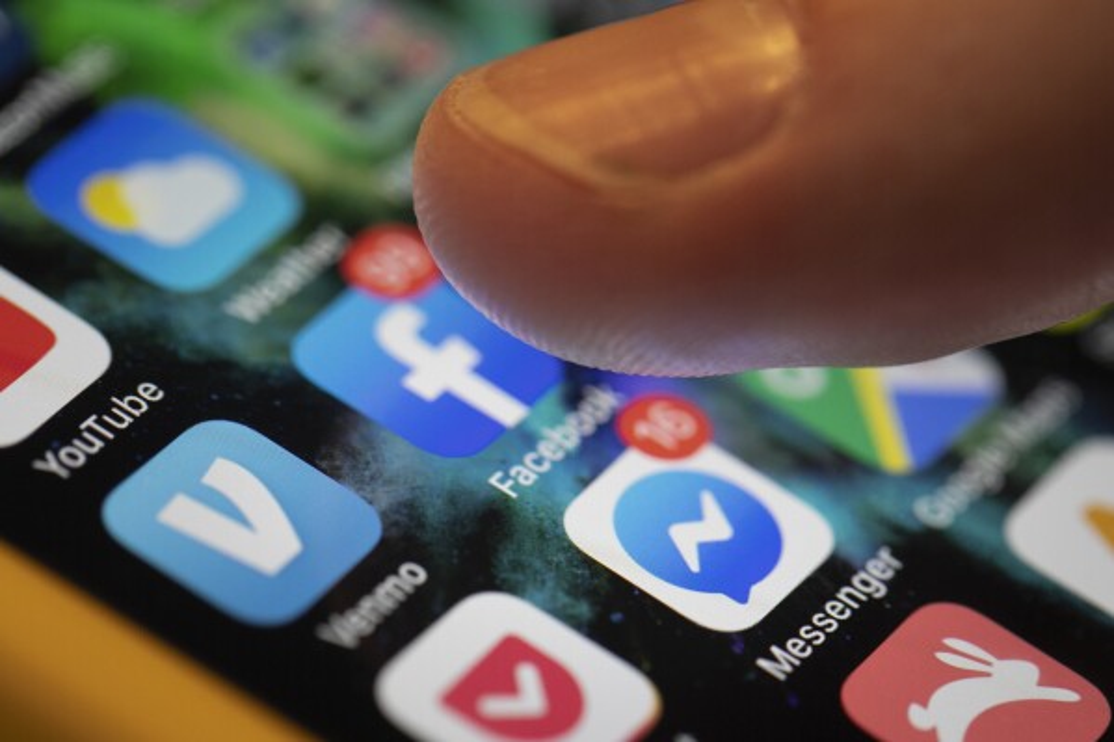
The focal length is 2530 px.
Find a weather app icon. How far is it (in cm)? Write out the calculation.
Pixel: (162, 196)
Opposite edges: (39, 162), (285, 227)
Span in pixels = sqrt((285 - 39)^2 + (227 - 162)^2) = 254 px
Physical span ≈ 1.1 cm
Distance from the camera = focal length * physical span / span in pixels = 2530 * 1.1 / 254 = 11.0 cm
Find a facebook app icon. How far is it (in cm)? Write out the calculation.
Pixel: (424, 369)
Opposite edges: (298, 335), (540, 397)
Span in pixels = sqrt((540 - 298)^2 + (397 - 335)^2) = 250 px
Physical span ≈ 1.1 cm
Distance from the camera = focal length * physical span / span in pixels = 2530 * 1.1 / 250 = 11.1 cm
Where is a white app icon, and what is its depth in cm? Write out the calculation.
Pixel: (700, 534)
Opposite edges: (573, 503), (819, 564)
Span in pixels = sqrt((819 - 573)^2 + (564 - 503)^2) = 253 px
Physical span ≈ 1.0 cm
Distance from the camera = focal length * physical span / span in pixels = 2530 * 1.0 / 253 = 10.0 cm
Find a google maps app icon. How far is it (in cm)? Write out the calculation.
Pixel: (886, 406)
Opposite edges: (752, 393), (994, 404)
Span in pixels = sqrt((994 - 752)^2 + (404 - 393)^2) = 242 px
Physical span ≈ 1.1 cm
Distance from the camera = focal length * physical span / span in pixels = 2530 * 1.1 / 242 = 11.5 cm
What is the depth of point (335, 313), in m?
0.109
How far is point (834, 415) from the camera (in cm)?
11.1
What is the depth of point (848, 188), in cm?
8.9
